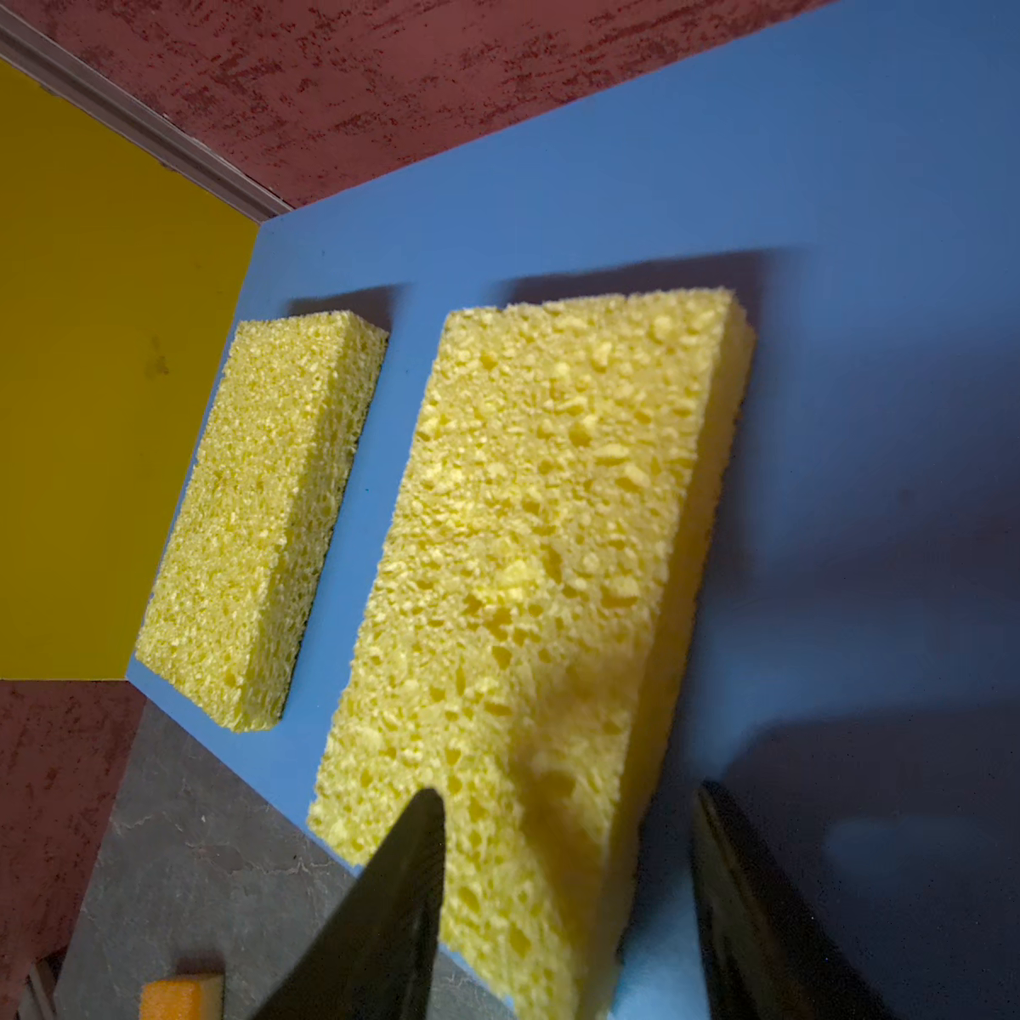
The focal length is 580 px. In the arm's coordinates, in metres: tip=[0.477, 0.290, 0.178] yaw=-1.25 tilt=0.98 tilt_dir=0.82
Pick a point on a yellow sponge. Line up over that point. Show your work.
Yellow sponge: at (521, 649)
Going straight down, the gripper lands at: (563, 820)
Gap right in the image: about -0.009 m
Gap up in the image: about 0.026 m
Image right, in the arm's axes = (cos(yaw), sin(yaw)) = (cos(-1.25), sin(-1.25)) = (0.315, -0.949)
Image up, in the arm's axes = (-sin(yaw), cos(yaw)) = (0.949, 0.315)
Move = gap right * image right + gap up * image up = -0.009 * (0.315, -0.949) + 0.026 * (0.949, 0.315) = (0.022, 0.017) m
Target = tip + move = (0.477, 0.290) + (0.022, 0.017) = (0.499, 0.307) m
Length of the move = sqrt(0.022^2 + 0.017^2) = 0.028 m
Already lined up (within 0.02 m)? 0.028 >= 0.02, so no
